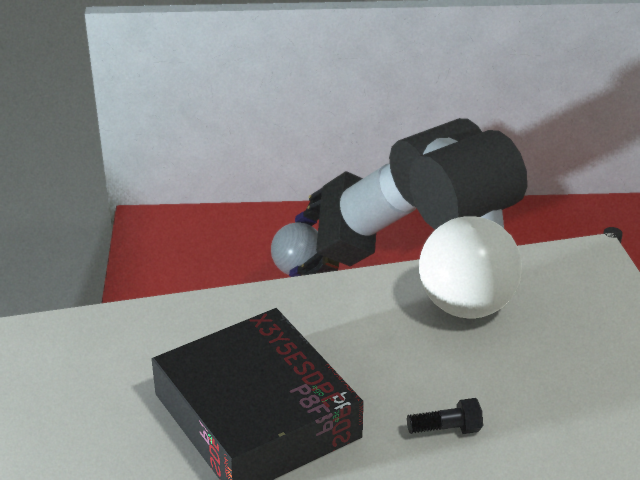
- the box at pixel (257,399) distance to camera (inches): 24
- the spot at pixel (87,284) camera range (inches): 113
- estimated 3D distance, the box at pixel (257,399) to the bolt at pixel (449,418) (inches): 4
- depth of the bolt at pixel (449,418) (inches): 25
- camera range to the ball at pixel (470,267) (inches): 26
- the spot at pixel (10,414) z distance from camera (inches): 25
